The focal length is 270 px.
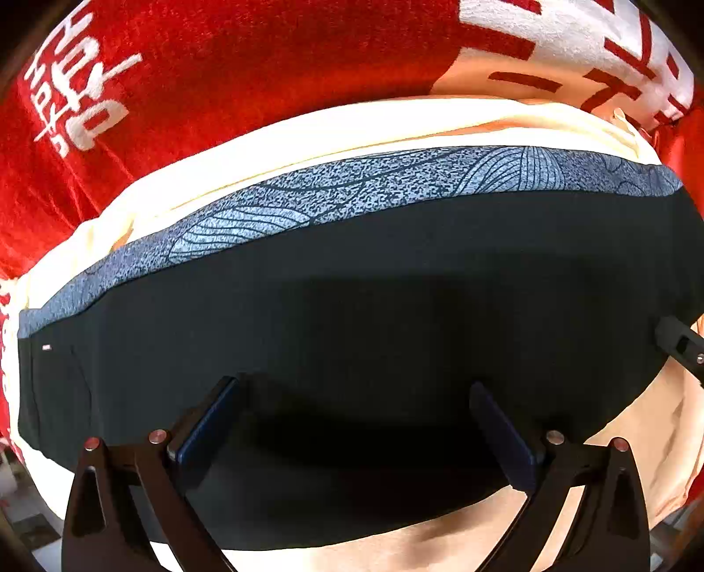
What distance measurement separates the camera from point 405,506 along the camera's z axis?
0.343 ft

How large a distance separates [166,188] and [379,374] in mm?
212

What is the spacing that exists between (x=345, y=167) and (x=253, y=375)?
12.4 cm

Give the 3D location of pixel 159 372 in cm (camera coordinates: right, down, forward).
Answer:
(-12.4, 4.7, 13.5)

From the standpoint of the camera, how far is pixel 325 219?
0.454 feet

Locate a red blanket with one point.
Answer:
[220,66]

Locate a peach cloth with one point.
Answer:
(308, 132)

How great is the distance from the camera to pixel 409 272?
5.10 inches

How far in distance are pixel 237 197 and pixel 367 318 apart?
4.18 inches

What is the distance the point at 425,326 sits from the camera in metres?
0.123

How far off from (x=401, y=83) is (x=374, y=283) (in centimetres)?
16.2

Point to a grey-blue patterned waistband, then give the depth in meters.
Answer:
(352, 194), 0.139 meters

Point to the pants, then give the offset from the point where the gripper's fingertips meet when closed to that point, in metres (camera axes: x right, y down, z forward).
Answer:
(352, 286), offset (-0.001, -0.041, 0.001)

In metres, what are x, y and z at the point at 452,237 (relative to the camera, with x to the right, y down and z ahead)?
(0.050, -0.032, 0.130)

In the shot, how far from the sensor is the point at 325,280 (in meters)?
0.133

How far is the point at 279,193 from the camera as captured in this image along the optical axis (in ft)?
0.469

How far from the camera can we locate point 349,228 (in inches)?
5.37

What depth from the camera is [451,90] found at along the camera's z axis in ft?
0.530
